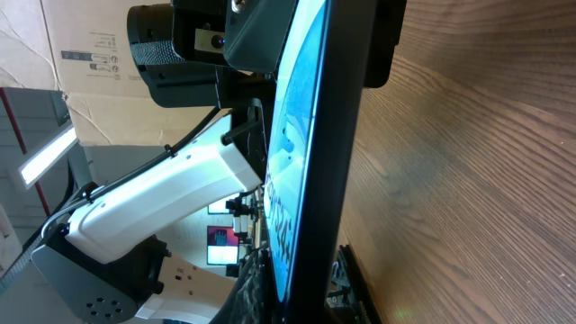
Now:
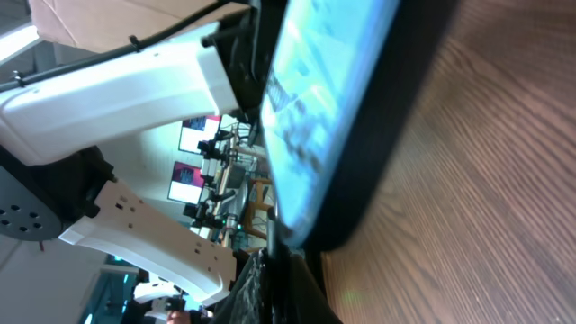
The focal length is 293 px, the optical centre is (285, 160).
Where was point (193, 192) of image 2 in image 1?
[230, 252]
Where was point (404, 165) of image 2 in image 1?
[412, 177]
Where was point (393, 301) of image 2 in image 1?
[437, 303]
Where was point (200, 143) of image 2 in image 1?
[227, 203]
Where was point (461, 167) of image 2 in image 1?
[455, 168]
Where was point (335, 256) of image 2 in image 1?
[376, 276]
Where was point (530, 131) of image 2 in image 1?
[496, 126]
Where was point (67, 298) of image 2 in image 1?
out of view
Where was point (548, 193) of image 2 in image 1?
[523, 172]
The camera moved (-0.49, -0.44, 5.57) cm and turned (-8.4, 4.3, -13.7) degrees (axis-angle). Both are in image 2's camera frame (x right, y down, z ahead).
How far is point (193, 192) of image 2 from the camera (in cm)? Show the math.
Same point in image 1: (230, 252)
Lens distortion: small
With the camera's turn undone = (230, 252) rotated by (8.4, -4.3, 13.7) degrees = (194, 190)
Disparity in y = 190 − 192 = -2 px, too small to triangulate
Depth by eye ≈ 370.0 cm
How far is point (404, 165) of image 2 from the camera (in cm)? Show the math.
Same point in image 1: (412, 177)
Lens distortion: small
With the camera's turn undone = (412, 177) rotated by (8.4, -4.3, 13.7) degrees = (384, 161)
Disparity in x = 384 − 404 = -20 px
Pixels from centre = 384 − 285 = 99 px
Depth = (focal length × move right − pixels from centre × move ahead) ÷ disparity = (293 × (-0.49) − 99 × 5.57) ÷ (-20) = (-143.57 − 551.43) ÷ (-20) = -695 ÷ (-20) = 34.8 cm
